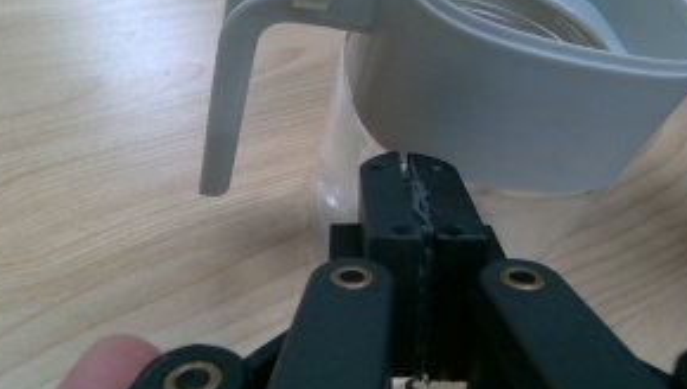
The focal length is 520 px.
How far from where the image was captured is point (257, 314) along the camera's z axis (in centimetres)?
15.9

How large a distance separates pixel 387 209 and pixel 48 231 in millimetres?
125

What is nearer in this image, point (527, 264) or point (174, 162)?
point (527, 264)

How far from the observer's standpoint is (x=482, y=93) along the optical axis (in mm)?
108

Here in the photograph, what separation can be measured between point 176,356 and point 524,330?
0.140 ft

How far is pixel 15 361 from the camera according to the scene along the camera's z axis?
136 mm

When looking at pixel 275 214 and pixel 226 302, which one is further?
pixel 275 214

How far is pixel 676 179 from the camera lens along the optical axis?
249 millimetres

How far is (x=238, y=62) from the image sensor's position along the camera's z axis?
11.2 cm

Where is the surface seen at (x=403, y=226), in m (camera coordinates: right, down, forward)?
(0.010, 0.005, 0.084)

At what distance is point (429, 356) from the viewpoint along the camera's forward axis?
0.279ft

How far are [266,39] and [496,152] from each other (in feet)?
0.588

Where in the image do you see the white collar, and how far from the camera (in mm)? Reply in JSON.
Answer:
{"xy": [527, 84], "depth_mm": 94}

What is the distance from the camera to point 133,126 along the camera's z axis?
19.8cm

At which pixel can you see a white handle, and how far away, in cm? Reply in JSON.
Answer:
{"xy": [238, 72], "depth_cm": 11.4}

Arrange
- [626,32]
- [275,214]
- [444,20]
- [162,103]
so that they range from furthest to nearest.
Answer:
[162,103] > [275,214] > [626,32] > [444,20]

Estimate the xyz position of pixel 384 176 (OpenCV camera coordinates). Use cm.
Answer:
(0.8, -0.3, 10.1)

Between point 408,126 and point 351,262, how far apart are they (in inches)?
1.68

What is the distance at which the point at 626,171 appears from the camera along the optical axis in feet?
0.803
